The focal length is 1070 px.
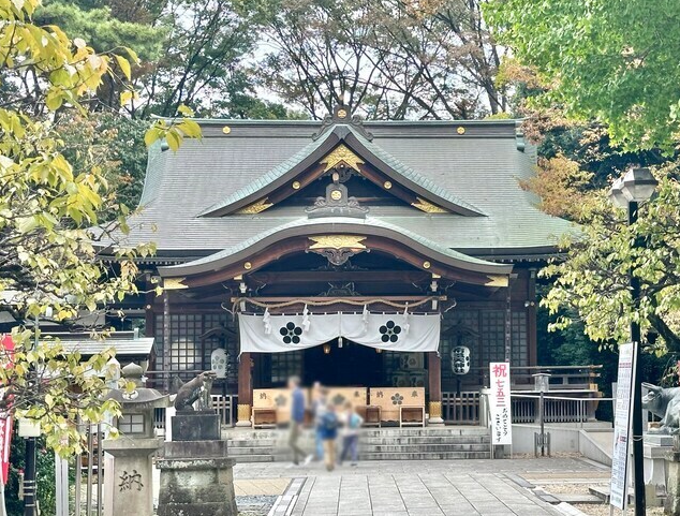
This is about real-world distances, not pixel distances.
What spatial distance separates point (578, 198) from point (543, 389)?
23.2ft

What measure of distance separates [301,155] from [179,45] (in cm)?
1691

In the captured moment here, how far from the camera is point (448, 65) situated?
38.5 metres

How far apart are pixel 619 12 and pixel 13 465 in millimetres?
9246

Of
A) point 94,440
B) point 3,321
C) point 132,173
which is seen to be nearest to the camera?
point 94,440

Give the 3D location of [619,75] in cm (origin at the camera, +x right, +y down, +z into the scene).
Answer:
(377, -246, 1435)

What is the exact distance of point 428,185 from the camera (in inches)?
1030

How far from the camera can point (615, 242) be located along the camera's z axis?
11466 mm

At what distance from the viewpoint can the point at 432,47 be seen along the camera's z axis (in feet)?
127

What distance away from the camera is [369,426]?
22.0 m

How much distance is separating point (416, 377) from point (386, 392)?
2644 mm

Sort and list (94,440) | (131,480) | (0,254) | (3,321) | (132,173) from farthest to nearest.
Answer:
(132,173) → (3,321) → (94,440) → (131,480) → (0,254)

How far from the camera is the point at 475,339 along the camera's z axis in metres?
25.2

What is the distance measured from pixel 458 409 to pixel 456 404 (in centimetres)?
34

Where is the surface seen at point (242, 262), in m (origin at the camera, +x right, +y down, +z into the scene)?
(-2.04, 0.09, 22.41)

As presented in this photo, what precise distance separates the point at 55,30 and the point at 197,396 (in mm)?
8405

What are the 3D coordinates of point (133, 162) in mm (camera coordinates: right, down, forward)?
(-6712, -3103, 34630)

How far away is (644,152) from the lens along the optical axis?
94.0ft

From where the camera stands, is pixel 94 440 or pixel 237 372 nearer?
pixel 94 440

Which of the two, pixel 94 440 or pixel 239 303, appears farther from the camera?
pixel 239 303

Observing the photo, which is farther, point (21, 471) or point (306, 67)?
point (306, 67)

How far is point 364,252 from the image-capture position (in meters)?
24.0

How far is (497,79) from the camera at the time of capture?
32.1m
